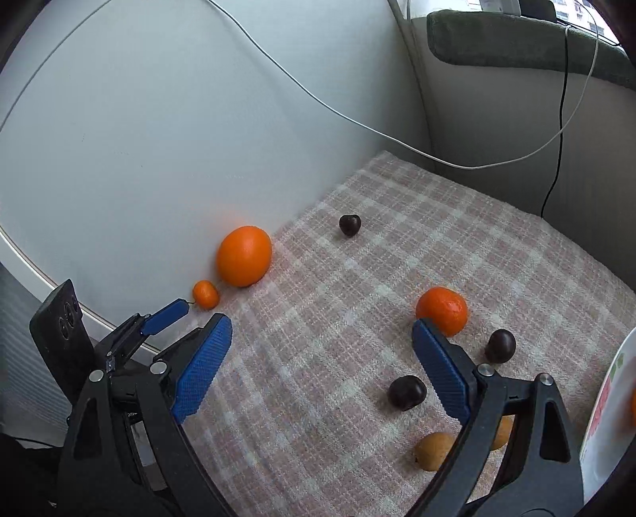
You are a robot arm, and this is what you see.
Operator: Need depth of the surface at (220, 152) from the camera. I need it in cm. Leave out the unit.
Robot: 24.0
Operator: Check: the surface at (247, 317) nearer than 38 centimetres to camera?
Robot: yes
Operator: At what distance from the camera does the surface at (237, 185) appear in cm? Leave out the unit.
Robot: 27.1
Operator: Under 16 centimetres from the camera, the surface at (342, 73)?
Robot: no
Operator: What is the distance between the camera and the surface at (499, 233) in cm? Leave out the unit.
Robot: 19.1
